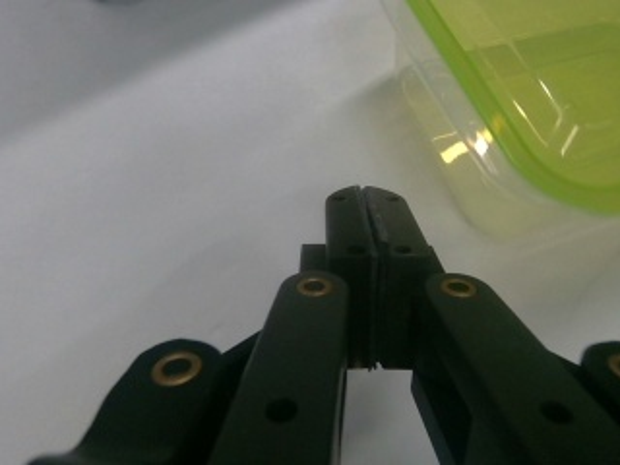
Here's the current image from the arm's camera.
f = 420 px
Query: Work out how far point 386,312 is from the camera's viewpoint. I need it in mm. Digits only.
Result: 84
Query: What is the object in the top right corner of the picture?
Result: It is a clear plastic container with a green lid.
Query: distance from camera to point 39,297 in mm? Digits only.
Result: 126
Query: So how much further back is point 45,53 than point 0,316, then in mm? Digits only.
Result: 41
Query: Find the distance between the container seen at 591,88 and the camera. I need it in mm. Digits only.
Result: 175
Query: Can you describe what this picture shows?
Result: A black gripper with its jaws closed is over a white surface, next to a clear plastic container with a lime-green lid.
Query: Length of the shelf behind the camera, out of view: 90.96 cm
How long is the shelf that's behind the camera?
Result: The shelf is 90.96 cm long.
